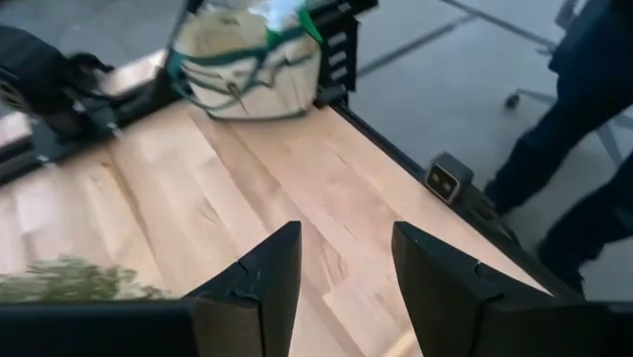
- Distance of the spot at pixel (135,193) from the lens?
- 0.474 meters or so.
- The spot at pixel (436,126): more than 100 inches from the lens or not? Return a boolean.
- false
